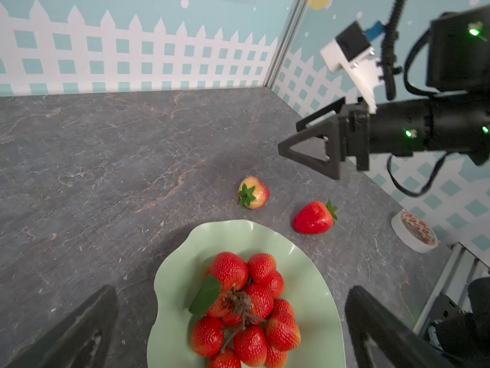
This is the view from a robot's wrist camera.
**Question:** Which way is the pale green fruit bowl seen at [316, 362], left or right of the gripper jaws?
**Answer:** right

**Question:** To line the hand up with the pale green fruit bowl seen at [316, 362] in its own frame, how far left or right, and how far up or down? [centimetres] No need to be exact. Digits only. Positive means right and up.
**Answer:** 10, -22

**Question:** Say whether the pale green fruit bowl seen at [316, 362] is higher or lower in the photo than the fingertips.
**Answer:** lower

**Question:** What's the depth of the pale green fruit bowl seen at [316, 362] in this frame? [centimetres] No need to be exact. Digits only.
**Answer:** 27

